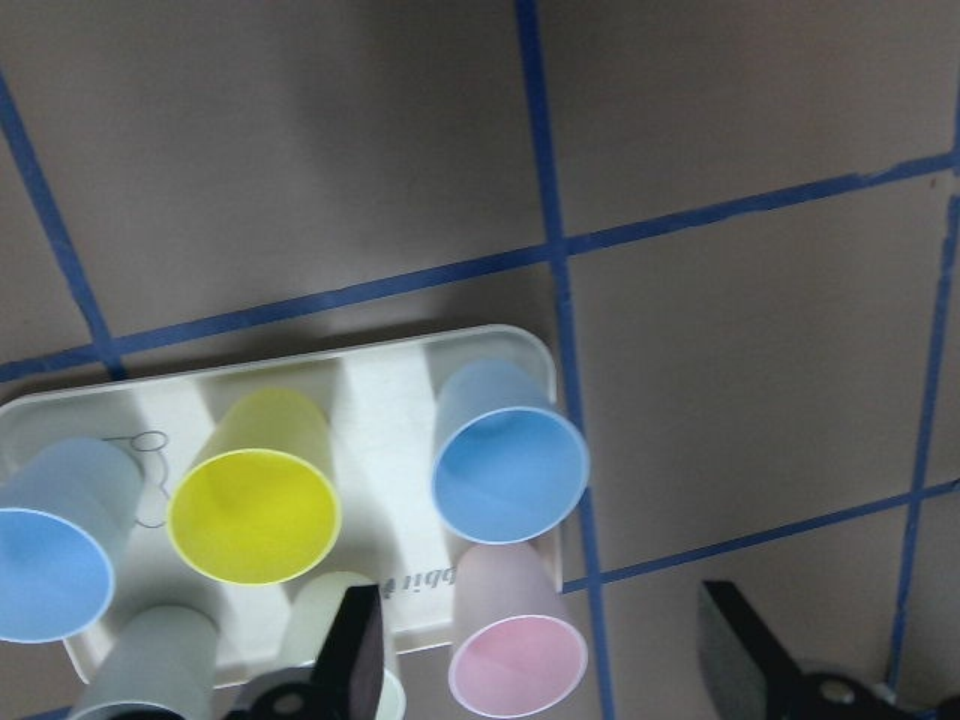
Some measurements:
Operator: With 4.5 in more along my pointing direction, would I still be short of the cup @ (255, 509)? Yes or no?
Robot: yes
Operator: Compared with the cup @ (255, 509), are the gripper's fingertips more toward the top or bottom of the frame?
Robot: bottom
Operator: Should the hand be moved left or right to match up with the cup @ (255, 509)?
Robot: left
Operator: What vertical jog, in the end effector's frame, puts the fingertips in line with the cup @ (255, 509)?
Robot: down 1.4 in
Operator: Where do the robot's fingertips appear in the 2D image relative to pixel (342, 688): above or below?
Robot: above
